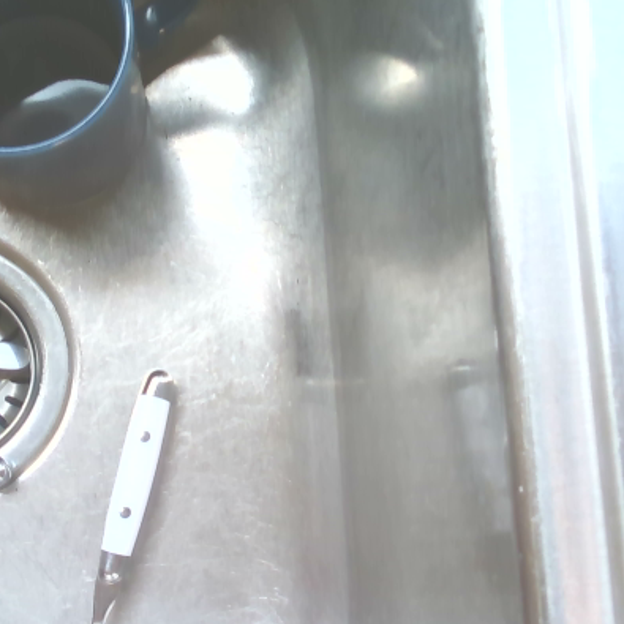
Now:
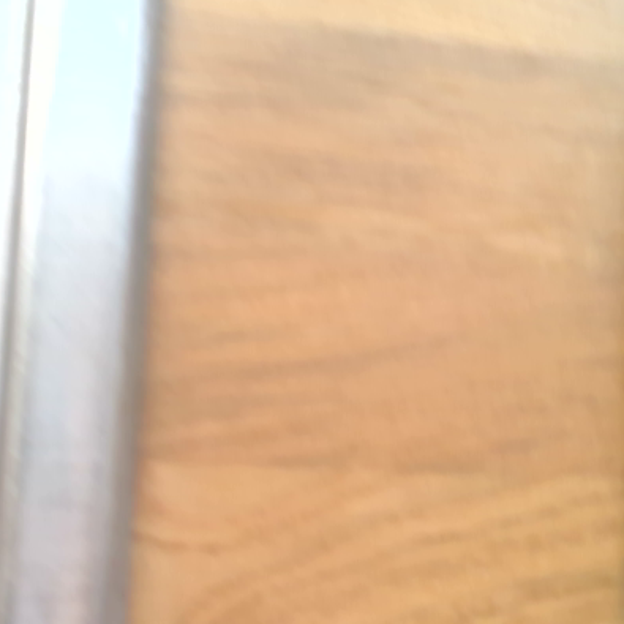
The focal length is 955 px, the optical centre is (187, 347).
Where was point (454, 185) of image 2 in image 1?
out of view
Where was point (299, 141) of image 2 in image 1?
out of view
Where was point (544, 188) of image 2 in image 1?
out of view
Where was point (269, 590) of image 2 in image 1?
out of view
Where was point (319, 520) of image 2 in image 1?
out of view
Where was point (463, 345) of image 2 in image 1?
out of view
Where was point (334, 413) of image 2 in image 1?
out of view
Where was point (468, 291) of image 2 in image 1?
out of view
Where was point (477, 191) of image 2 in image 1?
out of view
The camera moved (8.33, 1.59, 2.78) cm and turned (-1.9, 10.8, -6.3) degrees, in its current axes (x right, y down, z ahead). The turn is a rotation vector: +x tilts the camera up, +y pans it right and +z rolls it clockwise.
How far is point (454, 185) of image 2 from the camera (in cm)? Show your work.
In image 1: out of view, so can't triangulate
Estimated depth ~ 21.4 cm
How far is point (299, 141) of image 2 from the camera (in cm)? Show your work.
In image 1: out of view, so can't triangulate
Estimated depth ~ 20.8 cm
